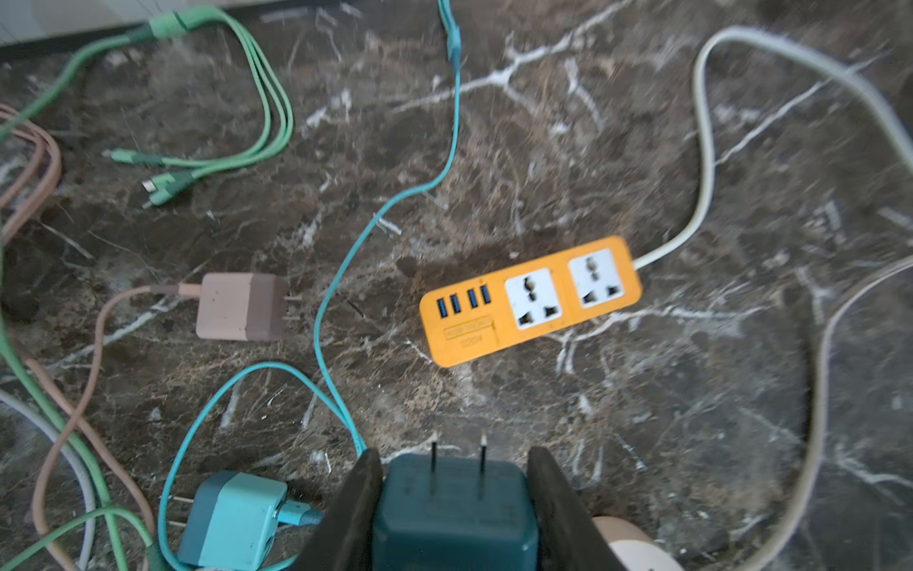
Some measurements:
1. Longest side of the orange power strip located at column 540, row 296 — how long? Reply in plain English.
Physically, the orange power strip located at column 540, row 296 is about 16 centimeters in length.
